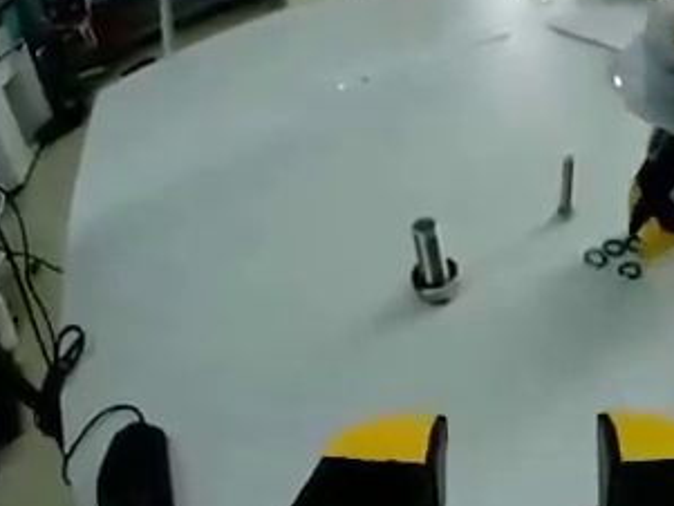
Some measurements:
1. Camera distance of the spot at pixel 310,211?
48.2 centimeters
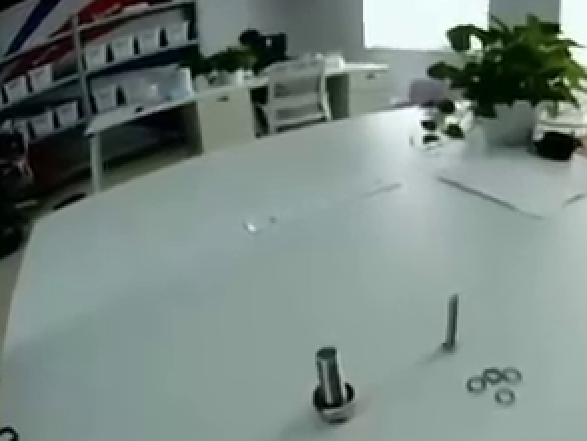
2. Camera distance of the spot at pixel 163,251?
69.6 centimeters
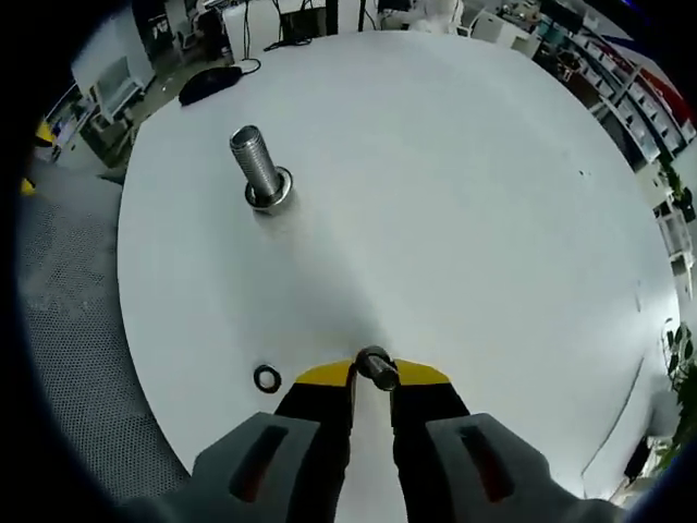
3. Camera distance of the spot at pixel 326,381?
8.2 centimeters
